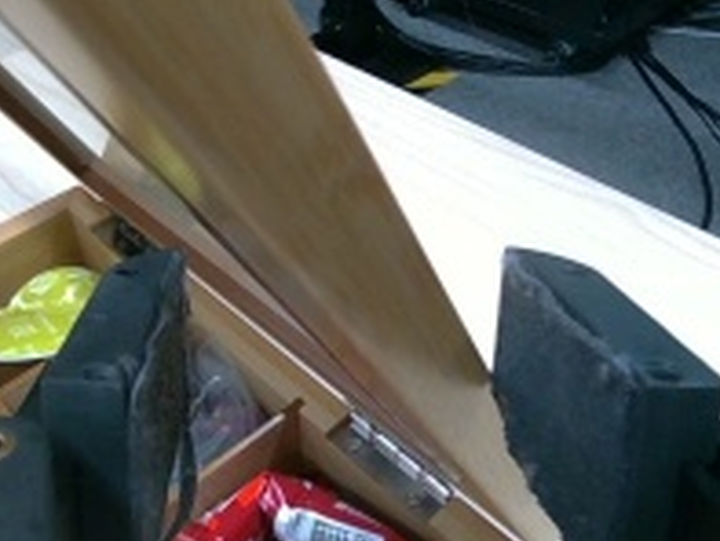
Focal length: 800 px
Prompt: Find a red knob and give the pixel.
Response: I'd need a view that shows the red knob, and this one doesn't.

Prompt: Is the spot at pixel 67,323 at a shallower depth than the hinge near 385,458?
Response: Nope.

